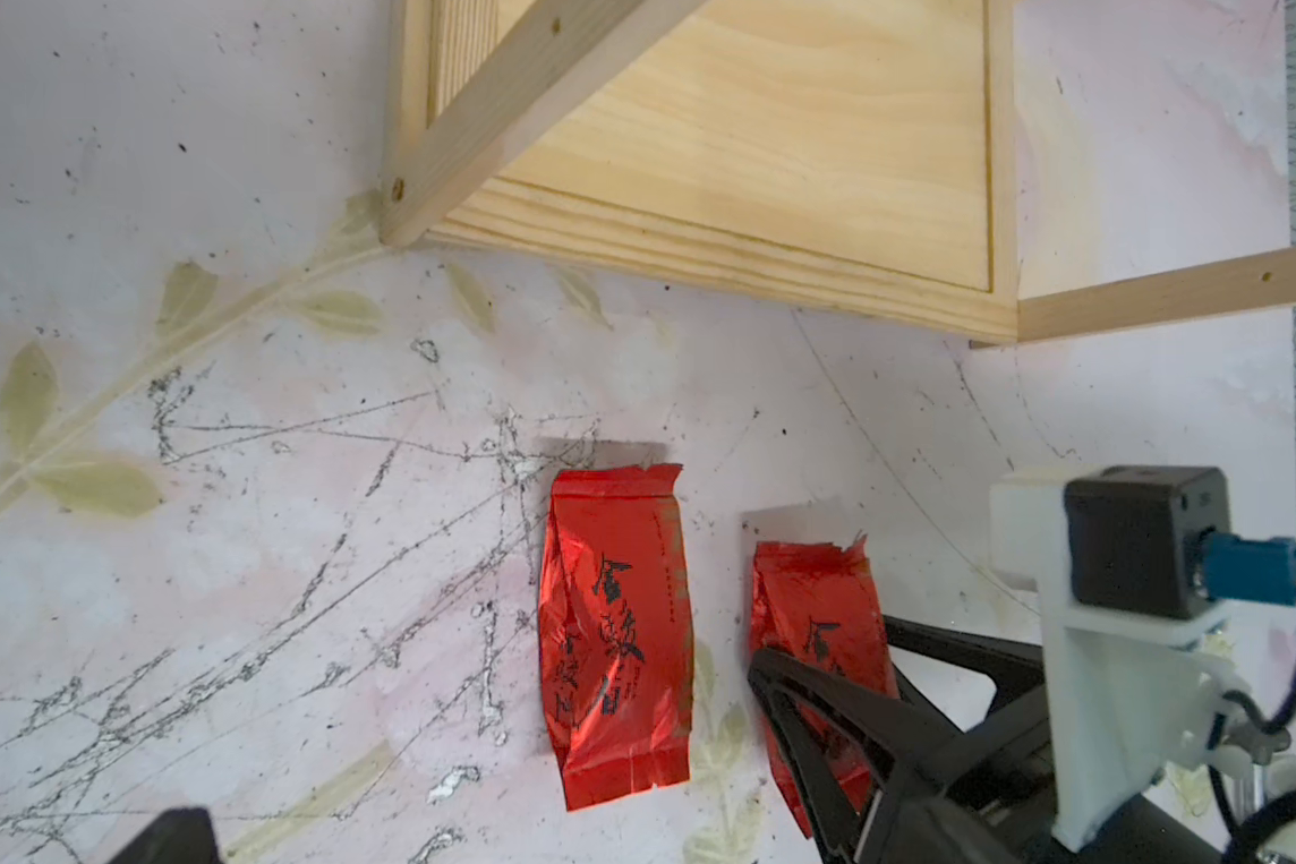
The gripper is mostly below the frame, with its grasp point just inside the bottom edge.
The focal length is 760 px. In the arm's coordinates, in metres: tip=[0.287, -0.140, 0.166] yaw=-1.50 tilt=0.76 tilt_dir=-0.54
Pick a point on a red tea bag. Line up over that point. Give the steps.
Red tea bag: at (611, 570)
Where the gripper would land: (316, 662)
Error right in the image ≈ 0.090 m
Error up in the image ≈ 0.024 m
Image right, in the arm's axes = (cos(yaw), sin(yaw)) = (cos(-1.50), sin(-1.50)) = (0.071, -0.997)
Image up, in the arm's axes = (-sin(yaw), cos(yaw)) = (0.997, 0.071)
Move = error right × image right + error up × image up = 0.090 × (0.071, -0.997) + 0.024 × (0.997, 0.071) = (0.030, -0.088) m
Target = tip + move = (0.287, -0.140) + (0.030, -0.088) = (0.317, -0.228) m
Distance to move = √(0.030² + (-0.088)²) = 0.093 m
Lined up before the move (within 0.02 m)? 0.093 ≥ 0.02, so no
